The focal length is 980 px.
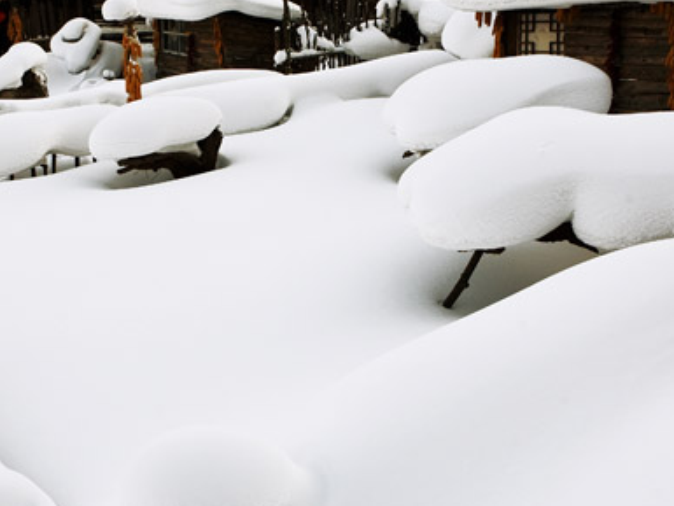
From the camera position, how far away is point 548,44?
15710 mm

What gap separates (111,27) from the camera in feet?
84.4

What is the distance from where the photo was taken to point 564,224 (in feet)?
28.3

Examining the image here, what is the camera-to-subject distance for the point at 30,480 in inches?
234

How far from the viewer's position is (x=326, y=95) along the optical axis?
56.2 ft

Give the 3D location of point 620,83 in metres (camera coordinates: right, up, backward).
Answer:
(4.18, 2.52, -14.67)

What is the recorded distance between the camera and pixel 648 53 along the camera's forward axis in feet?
46.9

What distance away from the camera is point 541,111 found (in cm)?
914

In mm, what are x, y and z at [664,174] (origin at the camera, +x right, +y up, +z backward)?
(2667, 653, -8188)

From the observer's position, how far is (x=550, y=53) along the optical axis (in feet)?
51.5

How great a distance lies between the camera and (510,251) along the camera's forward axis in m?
10.3

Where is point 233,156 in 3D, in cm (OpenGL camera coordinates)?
(-152, 142, -1431)
